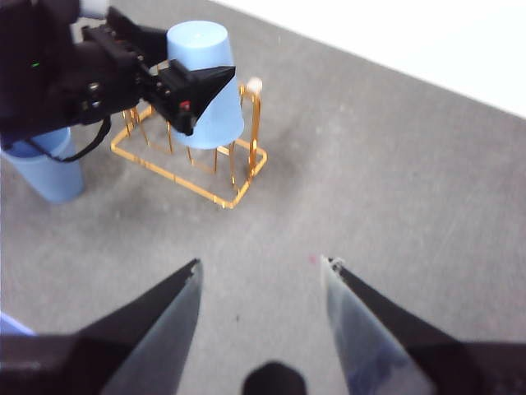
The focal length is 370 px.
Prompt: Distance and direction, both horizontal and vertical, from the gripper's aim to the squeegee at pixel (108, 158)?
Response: No squeegee in view

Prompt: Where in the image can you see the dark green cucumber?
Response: No dark green cucumber visible

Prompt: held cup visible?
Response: Yes

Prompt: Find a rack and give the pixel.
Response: (197, 185)

